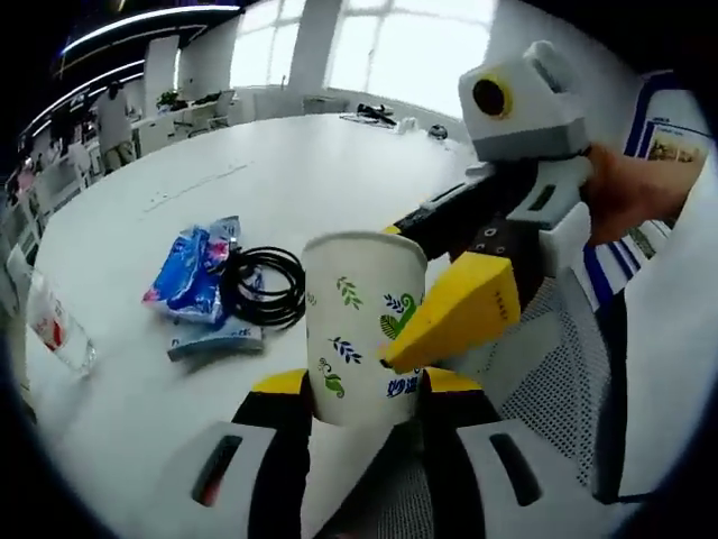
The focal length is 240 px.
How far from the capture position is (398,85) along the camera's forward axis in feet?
6.440

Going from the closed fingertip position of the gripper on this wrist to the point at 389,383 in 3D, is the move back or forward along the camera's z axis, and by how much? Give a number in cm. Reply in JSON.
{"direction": "back", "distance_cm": 4.0}

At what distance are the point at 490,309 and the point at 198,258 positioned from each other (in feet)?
0.945

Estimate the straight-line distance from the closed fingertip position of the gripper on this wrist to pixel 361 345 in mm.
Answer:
44

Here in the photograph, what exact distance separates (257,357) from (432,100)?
2582mm

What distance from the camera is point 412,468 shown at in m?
0.153

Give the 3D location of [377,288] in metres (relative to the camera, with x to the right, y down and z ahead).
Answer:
(0.004, 0.008, 0.093)

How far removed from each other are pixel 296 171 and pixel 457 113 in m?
2.137

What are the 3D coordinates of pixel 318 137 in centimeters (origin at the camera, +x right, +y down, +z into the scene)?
(-18.3, -49.2, 79.2)

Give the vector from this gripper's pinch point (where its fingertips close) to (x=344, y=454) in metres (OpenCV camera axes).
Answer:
(-0.016, 0.109, 0.032)

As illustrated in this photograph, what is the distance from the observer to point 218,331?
197 millimetres

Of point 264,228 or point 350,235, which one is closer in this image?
point 350,235

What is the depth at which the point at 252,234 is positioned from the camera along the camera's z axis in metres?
0.332

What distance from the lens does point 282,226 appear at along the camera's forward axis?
358 mm

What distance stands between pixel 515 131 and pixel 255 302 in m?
0.264

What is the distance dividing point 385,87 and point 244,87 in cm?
248.7

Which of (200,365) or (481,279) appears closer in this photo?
(481,279)

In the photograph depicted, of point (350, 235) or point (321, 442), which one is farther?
point (321, 442)

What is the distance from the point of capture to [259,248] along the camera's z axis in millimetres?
281

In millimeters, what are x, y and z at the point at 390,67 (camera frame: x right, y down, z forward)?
(263, -2134, 1864)

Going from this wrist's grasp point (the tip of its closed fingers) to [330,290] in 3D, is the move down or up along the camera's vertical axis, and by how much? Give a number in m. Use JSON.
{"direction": "up", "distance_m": 0.041}

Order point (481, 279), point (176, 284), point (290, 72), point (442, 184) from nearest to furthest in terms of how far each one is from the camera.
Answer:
1. point (481, 279)
2. point (176, 284)
3. point (442, 184)
4. point (290, 72)

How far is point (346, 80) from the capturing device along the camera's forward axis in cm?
216.3

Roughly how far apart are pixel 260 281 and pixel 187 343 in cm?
12.1

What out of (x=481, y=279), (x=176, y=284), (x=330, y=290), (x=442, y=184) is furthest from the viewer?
(x=442, y=184)

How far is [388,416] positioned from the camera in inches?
3.24

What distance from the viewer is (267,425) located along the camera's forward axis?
0.206 feet
